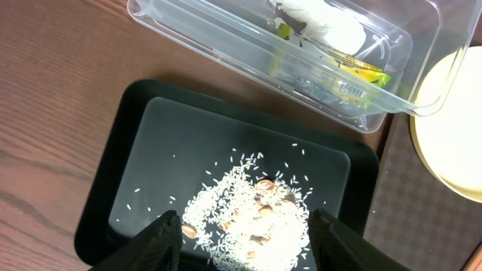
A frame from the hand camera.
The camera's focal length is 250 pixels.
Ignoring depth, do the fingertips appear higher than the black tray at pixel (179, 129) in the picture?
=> no
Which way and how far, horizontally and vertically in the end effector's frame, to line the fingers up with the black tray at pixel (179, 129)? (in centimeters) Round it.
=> left by 7 centimeters, then down by 4 centimeters
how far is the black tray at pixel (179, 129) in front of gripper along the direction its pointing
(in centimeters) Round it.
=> 18 centimeters
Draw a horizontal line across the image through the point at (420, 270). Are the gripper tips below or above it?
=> above
